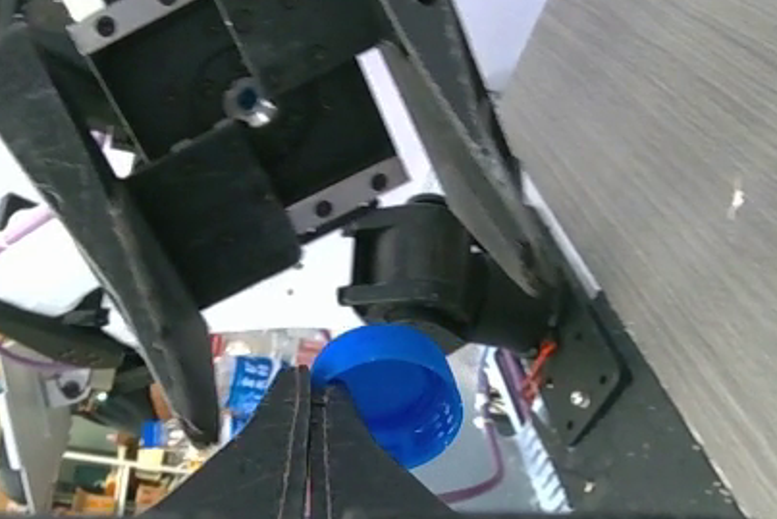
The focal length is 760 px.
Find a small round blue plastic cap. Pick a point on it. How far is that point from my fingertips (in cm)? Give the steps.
Where the fingertips would meet: at (310, 386), depth ≈ 14.9 cm
Small round blue plastic cap: at (396, 377), depth ≈ 14.5 cm
Ahead = object depth − fingertip depth = 14.5 − 14.9 = -0.4 cm
Right of the fingertips ≈ 1.6 cm
Down from the fingertips ≈ -0.2 cm
Distance = √(ahead² + right² + down²) = √((-0.4)² + 1.6² + (-0.2)²) = 1.7 cm
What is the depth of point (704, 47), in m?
0.433
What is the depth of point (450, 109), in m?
0.179
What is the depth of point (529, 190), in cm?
60.1
